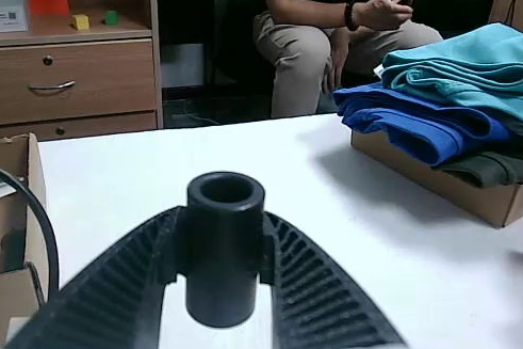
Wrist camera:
How long would the sleeve be if I held it up to a ruler? In millimetres, please. No need to be exact. Reply in plain English.
It comes to about 43 millimetres.
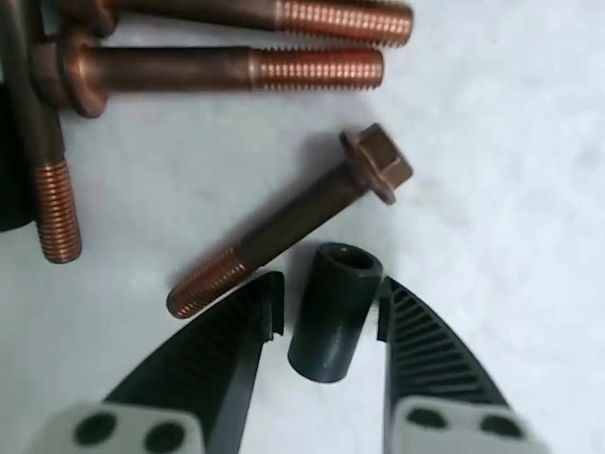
How long would the black sleeve be if I held it up to a ruler? In millimetres, please. No need to be exact. Reply in plain English.
It comes to about 41 millimetres.
